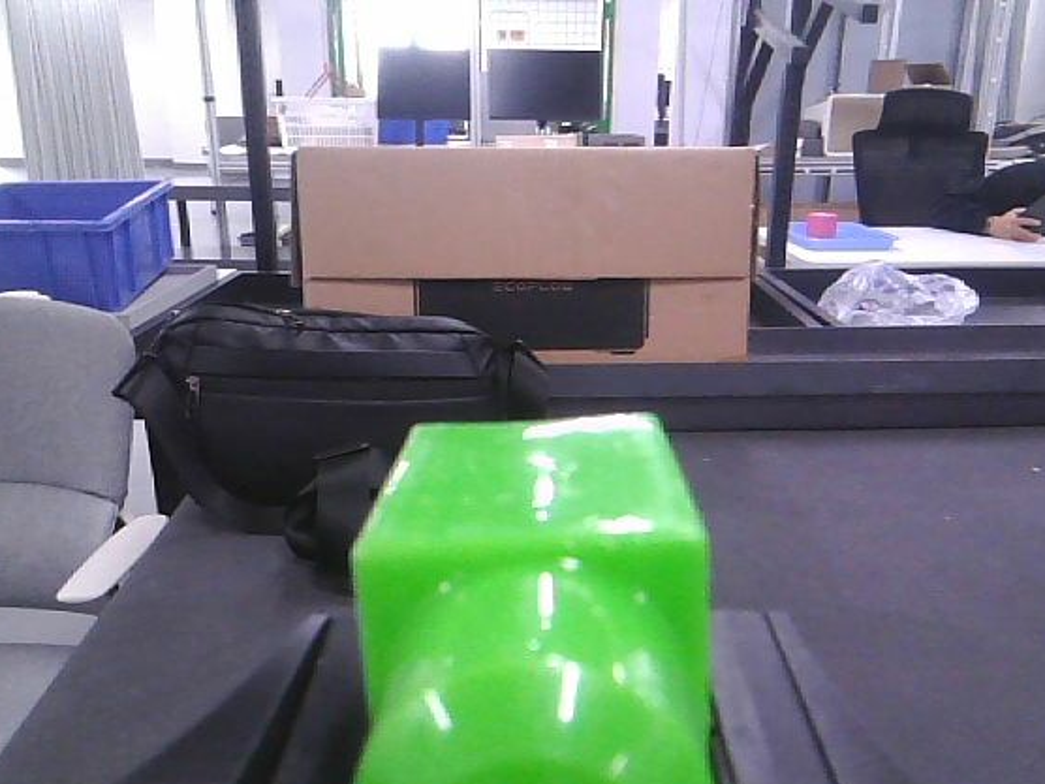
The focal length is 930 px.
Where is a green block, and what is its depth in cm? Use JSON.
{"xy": [530, 563], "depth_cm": 8.7}
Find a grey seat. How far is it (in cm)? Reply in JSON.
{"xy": [25, 472], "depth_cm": 116.8}
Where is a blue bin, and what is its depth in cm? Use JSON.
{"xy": [57, 237], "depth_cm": 141.6}
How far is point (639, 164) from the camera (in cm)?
90.8
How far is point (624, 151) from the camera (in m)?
0.914
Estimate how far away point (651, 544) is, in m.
0.088
